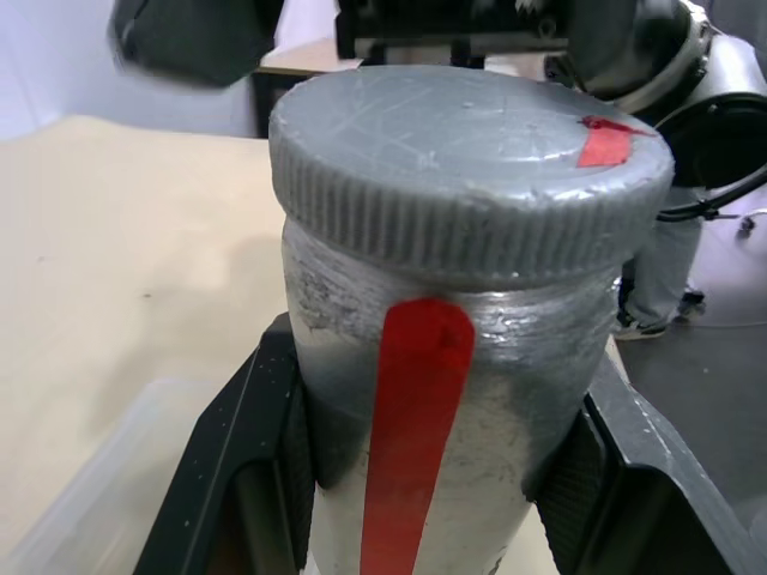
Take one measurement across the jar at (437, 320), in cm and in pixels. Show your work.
Actual size: about 4.1 cm
Edge pixels: (290, 320), (613, 320)
Apparent size = 613 - 290 = 323 px
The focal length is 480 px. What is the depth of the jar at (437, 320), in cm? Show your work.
Depth = focal length * actual size / apparent size = 480 * 4.1 / 323 = 6.1 cm
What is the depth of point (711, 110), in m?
0.239
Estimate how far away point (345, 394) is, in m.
0.060
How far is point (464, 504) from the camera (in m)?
0.066
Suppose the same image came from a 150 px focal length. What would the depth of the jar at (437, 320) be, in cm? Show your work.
Depth = focal length * actual size / apparent size = 150 * 4.1 / 323 = 1.9 cm
